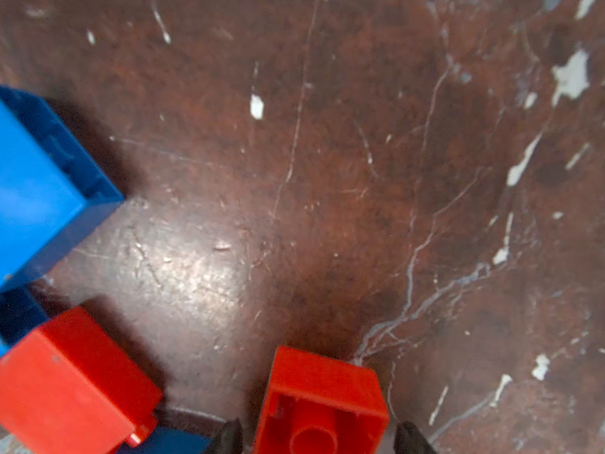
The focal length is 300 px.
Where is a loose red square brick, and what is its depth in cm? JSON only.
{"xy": [63, 392], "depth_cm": 8.4}
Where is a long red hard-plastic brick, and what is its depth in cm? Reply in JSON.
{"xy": [321, 392], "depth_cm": 7.6}
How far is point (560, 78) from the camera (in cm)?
7.8
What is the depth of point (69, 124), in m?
0.08
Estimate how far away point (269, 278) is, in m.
0.09
